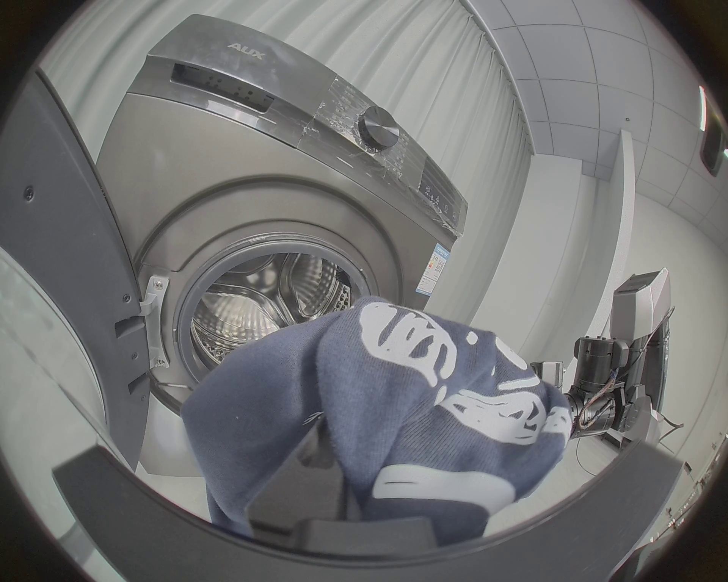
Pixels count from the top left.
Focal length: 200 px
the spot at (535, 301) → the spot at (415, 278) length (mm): 2369
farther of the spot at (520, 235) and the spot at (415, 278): spot at (520, 235)
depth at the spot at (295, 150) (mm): 184
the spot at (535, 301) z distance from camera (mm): 1825
